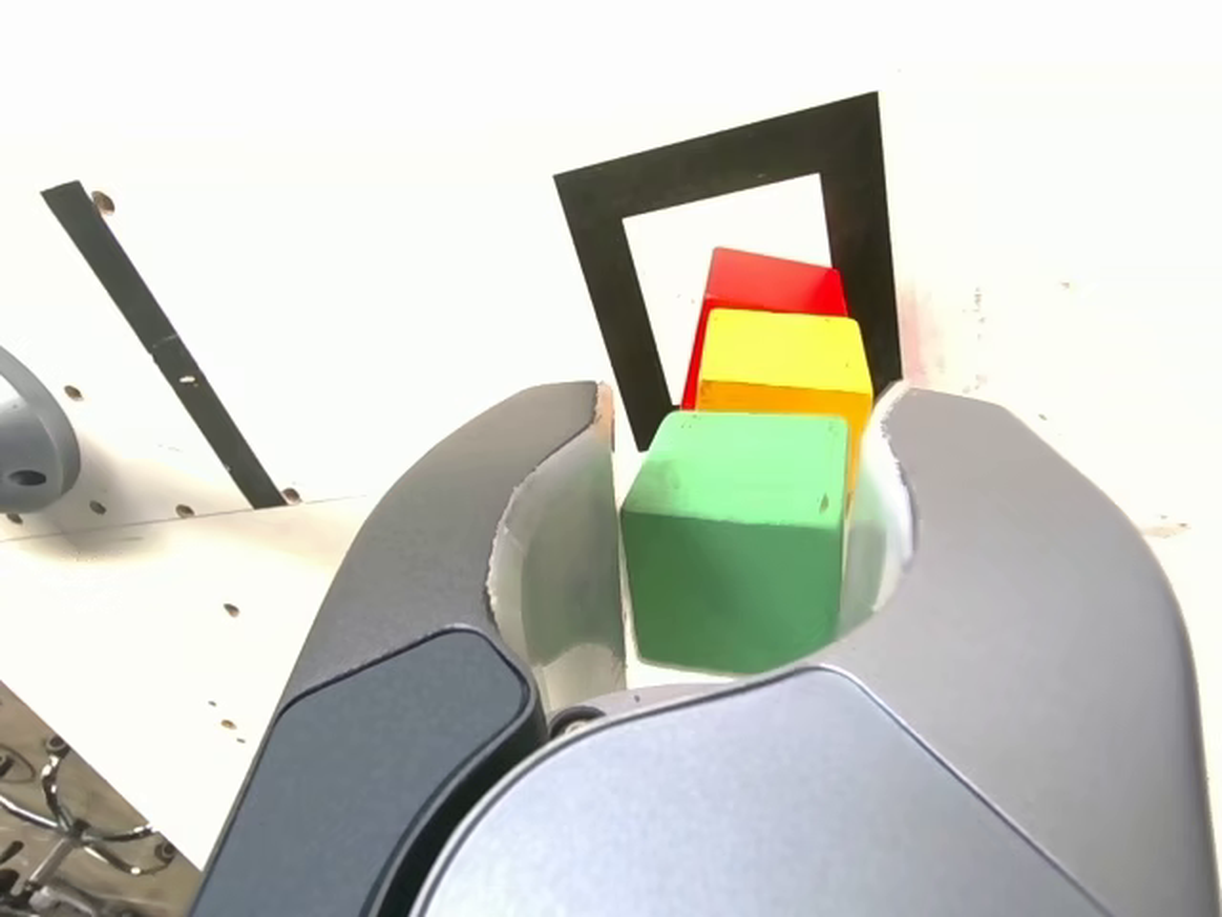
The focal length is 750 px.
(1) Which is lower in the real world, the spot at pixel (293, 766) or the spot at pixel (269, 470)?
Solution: The spot at pixel (269, 470).
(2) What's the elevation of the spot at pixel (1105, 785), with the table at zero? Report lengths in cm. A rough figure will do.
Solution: 20 centimetres.
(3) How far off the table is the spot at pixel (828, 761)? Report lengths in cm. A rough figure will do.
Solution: 20 centimetres.
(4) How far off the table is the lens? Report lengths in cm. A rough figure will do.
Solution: 24 centimetres.
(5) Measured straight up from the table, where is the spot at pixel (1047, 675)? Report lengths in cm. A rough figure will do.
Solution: 19 centimetres.
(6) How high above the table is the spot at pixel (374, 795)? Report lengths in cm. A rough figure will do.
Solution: 21 centimetres.
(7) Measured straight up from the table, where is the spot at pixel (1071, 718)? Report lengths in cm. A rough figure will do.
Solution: 19 centimetres.
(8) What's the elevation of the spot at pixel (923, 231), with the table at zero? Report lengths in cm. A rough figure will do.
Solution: 0 centimetres.
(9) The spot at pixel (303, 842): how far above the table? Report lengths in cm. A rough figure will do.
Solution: 21 centimetres.
